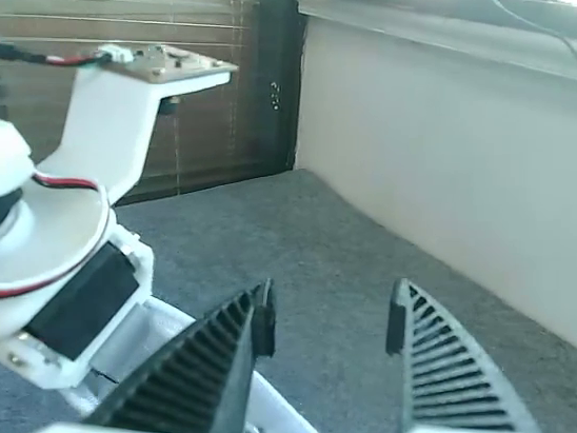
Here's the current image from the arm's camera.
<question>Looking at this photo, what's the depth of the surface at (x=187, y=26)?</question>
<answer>0.633 m or so.</answer>
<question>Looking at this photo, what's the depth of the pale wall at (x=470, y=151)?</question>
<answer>0.499 m or so.</answer>
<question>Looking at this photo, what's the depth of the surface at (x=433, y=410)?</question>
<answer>0.082 m or so.</answer>
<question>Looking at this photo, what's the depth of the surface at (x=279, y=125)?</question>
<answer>0.750 m or so.</answer>
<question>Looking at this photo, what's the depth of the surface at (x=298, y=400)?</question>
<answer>0.387 m or so.</answer>
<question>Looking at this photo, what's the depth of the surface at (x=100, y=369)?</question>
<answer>0.169 m or so.</answer>
